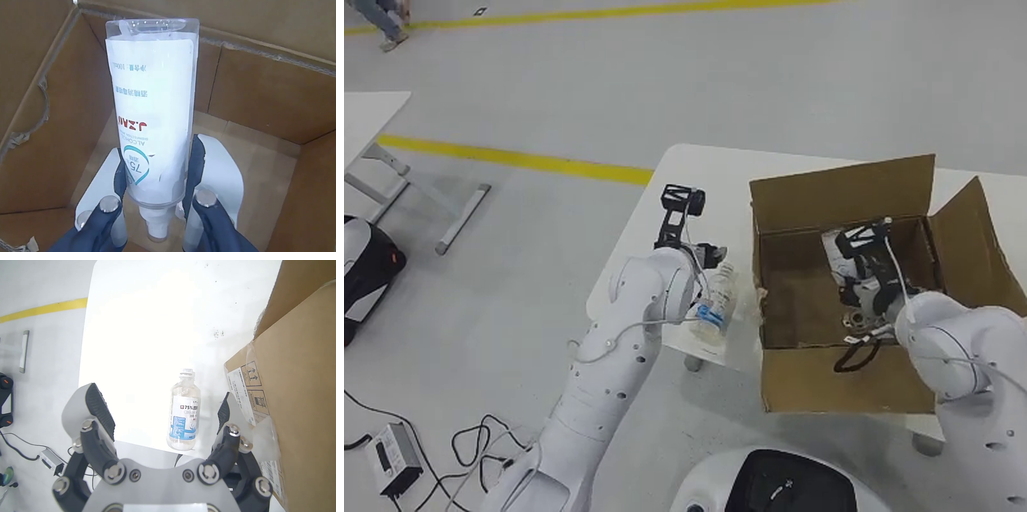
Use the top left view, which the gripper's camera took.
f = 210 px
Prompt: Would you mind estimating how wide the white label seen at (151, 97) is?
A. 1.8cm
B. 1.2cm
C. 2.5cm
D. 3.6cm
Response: D

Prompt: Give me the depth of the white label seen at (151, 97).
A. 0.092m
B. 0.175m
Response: A

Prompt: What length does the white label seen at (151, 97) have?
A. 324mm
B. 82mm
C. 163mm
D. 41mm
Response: B

